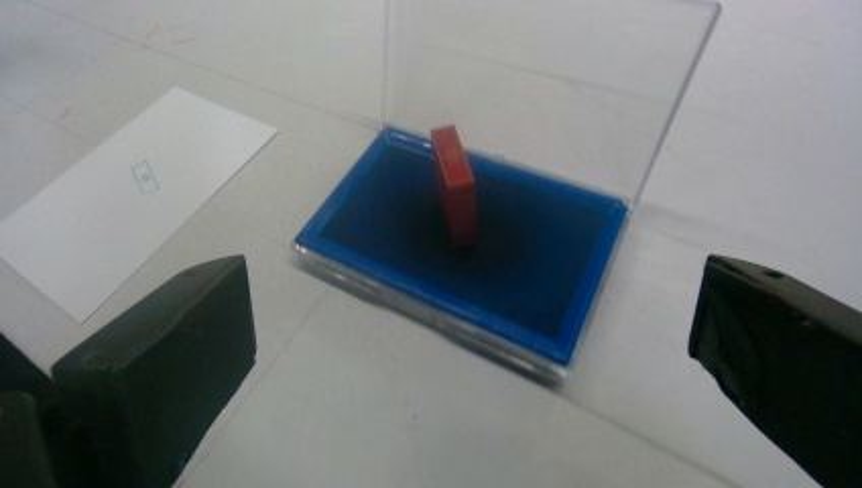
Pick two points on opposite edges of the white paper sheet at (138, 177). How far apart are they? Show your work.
Physical span: about 14.9 cm
Endpoints: (30, 283), (215, 103)
Span in the image = sqrt((215 - 30)^2 + (283 - 103)^2) = 258 px
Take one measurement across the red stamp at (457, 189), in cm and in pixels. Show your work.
Physical span: about 5.1 cm
Endpoints: (447, 127), (467, 245)
Span in the image = sqrt((467 - 447)^2 + (245 - 127)^2) = 120 px
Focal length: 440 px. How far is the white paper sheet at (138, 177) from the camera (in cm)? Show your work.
Distance = focal length * physical span / span in the image = 440 * 14.9 / 258 = 25.4 cm
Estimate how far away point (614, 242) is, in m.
0.190
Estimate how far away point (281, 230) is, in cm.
23.4
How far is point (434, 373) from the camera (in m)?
0.184
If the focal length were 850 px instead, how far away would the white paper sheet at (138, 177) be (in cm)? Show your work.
Distance = focal length * physical span / span in the image = 850 * 14.9 / 258 = 49.1 cm
